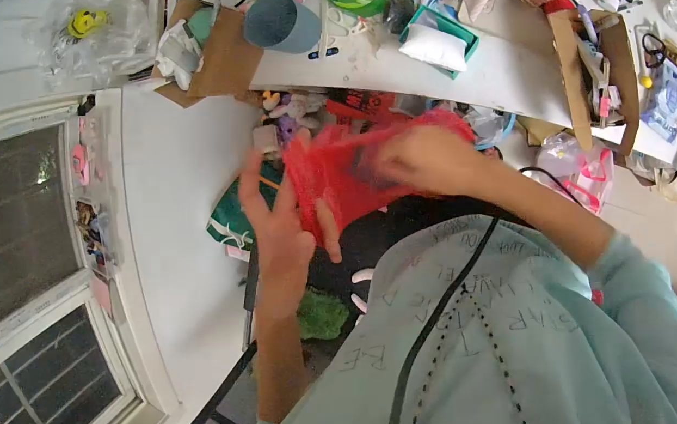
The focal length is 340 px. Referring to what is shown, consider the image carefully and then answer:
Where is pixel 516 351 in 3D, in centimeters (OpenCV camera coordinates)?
(11.8, 9.2, 18.6)

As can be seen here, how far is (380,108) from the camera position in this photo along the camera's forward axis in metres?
1.02

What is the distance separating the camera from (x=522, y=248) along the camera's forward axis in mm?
367

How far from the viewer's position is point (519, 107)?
0.46m

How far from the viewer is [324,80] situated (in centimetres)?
55.8

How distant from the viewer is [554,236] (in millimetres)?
282

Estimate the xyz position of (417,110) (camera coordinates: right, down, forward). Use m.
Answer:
(0.228, -0.304, 0.943)

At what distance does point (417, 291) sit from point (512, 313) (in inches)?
4.20

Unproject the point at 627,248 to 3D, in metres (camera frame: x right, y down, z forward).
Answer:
(0.279, 0.028, 0.234)

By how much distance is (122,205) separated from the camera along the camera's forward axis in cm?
73.5

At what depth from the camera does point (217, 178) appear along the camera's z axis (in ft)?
3.28

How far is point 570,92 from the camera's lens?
0.32 metres

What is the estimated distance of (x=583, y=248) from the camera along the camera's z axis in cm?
26.9
